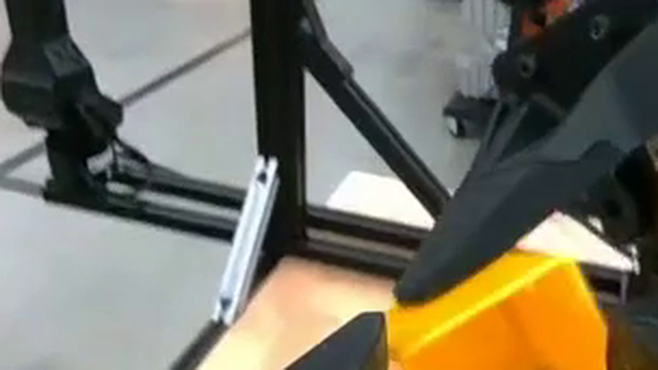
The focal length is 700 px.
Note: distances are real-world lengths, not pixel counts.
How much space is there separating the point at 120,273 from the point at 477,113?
1.458 metres

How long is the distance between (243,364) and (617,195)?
0.448 meters

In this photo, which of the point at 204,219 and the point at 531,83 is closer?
the point at 531,83

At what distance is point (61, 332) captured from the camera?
183.9 centimetres

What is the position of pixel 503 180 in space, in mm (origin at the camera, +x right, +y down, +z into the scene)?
(34, -1, 134)

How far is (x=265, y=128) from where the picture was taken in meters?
0.641

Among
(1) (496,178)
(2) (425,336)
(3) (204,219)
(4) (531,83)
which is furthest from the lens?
(3) (204,219)

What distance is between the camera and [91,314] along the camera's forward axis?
1895mm

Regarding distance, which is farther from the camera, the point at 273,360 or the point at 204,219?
the point at 204,219

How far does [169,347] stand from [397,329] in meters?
1.752

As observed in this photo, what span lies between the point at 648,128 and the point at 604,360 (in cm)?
5.4

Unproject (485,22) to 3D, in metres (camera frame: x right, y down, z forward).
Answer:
(0.627, -0.642, 2.735)

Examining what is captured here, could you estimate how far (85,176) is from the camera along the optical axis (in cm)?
76.3

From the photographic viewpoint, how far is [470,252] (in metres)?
0.126

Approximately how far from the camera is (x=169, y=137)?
8.808 ft

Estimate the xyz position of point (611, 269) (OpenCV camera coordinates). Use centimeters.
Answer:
(26.9, 8.0, 63.1)

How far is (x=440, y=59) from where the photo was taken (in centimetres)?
340.3

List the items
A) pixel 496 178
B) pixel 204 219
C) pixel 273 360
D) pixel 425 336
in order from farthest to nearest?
pixel 204 219, pixel 273 360, pixel 496 178, pixel 425 336

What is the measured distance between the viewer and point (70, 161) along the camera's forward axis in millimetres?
758

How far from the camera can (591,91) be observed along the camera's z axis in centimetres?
13.4

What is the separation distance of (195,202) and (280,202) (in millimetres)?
138

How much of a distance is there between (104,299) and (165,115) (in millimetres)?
1068

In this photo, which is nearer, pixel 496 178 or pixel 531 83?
pixel 496 178
